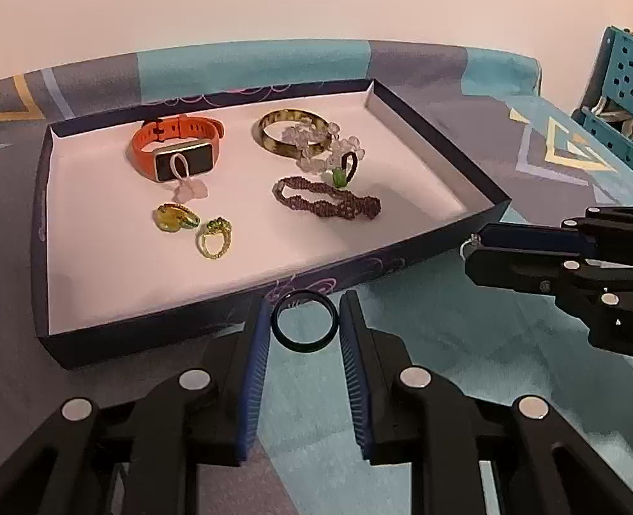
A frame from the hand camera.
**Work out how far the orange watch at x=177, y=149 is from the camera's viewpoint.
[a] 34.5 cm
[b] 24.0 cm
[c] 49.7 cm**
b

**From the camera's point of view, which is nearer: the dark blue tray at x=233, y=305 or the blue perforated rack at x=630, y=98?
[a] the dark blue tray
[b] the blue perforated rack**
a

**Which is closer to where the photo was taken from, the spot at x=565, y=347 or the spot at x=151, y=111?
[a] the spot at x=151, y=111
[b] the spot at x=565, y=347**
b

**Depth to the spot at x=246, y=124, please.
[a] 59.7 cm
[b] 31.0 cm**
b

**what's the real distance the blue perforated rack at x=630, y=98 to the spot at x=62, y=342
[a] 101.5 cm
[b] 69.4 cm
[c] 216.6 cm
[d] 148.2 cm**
a

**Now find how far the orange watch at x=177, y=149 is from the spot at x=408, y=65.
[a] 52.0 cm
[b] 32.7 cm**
b

